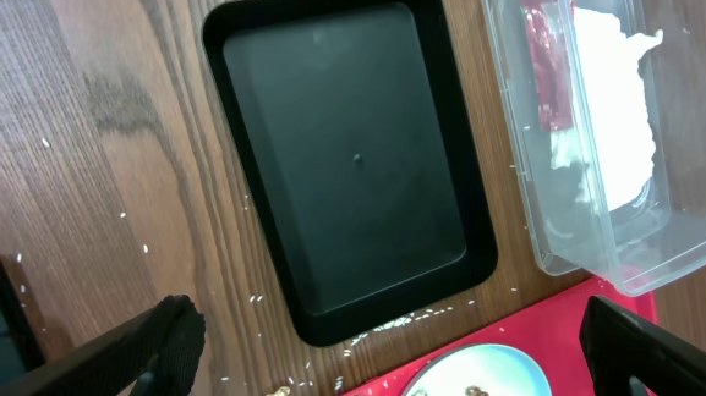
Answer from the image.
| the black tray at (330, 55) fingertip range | 28.6 cm |
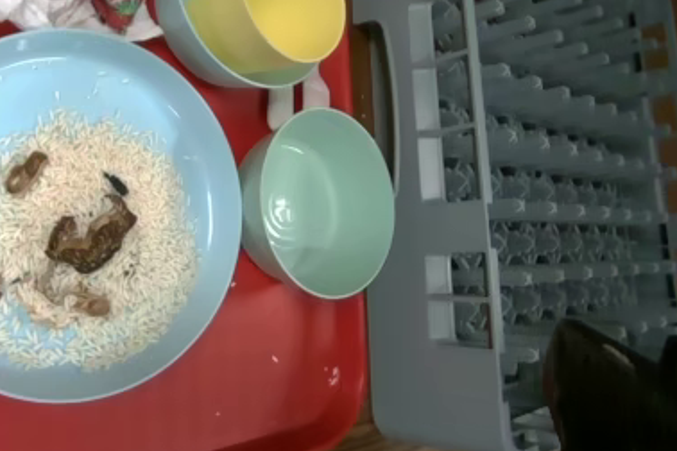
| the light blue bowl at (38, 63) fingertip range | 24.8 cm |
